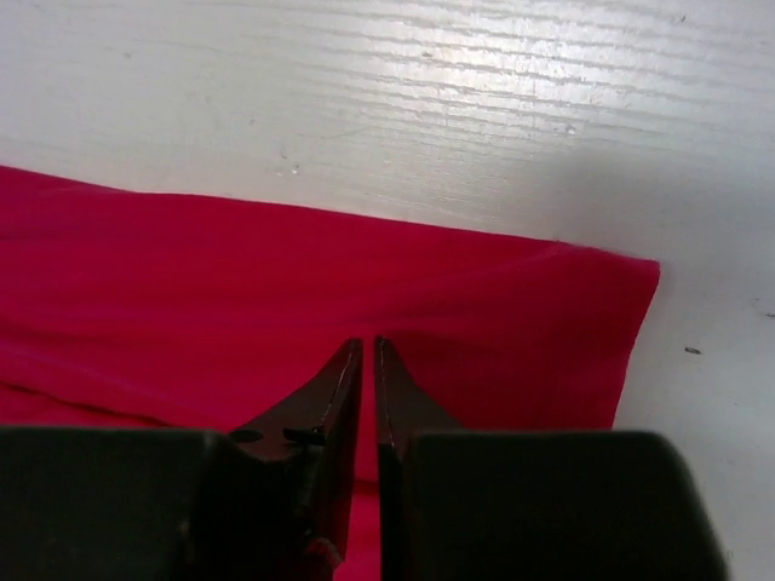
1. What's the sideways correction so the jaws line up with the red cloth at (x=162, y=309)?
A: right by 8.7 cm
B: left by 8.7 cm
B
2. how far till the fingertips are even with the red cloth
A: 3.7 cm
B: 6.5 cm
A
